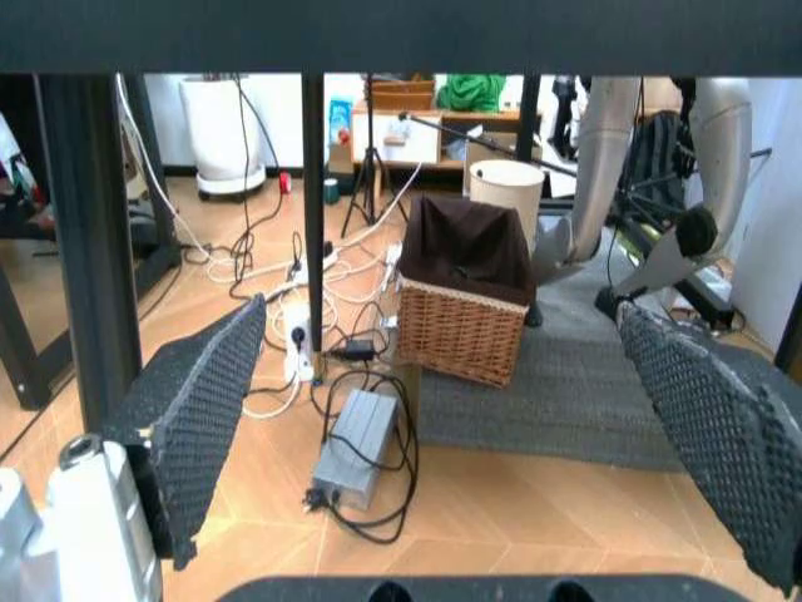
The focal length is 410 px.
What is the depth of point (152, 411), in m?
0.073
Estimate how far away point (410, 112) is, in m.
2.223
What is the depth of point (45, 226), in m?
1.748
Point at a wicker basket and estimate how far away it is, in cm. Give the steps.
Pixel: (464, 302)
Edges: (400, 322), (518, 350)
Apparent size = √((518 - 400)² + (350 - 322)²) = 121 px
Physical size ≈ 29.4 cm
Depth = focal length × physical size / apparent size = 410 × 29.4 / 121 = 99.6 cm
